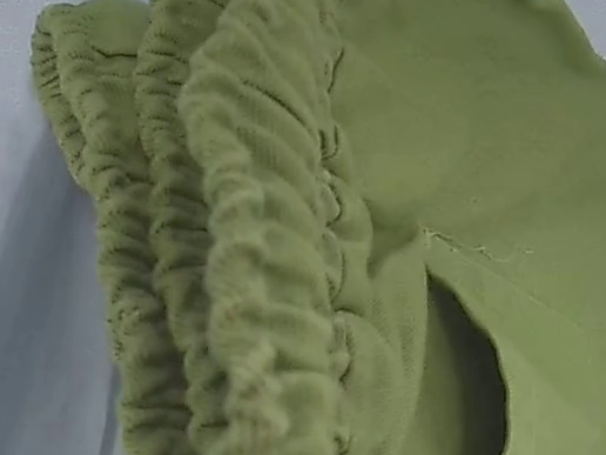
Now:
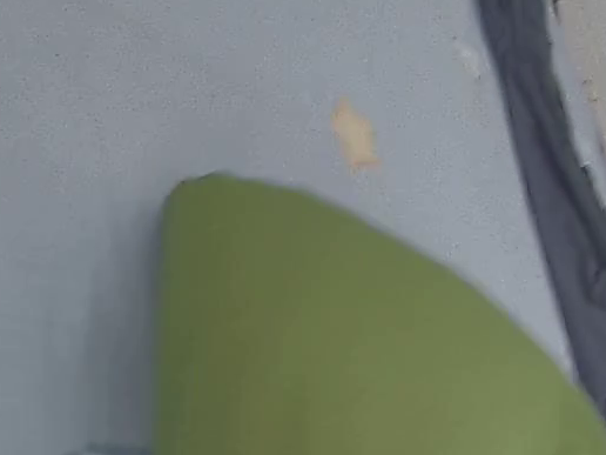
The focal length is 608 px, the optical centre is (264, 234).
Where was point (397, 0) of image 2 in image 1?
out of view
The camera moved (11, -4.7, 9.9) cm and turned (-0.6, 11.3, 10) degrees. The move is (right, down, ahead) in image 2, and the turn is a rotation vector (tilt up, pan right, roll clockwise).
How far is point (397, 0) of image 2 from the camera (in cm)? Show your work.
Match in image 1: out of view, so can't triangulate
Depth ≈ 39.5 cm
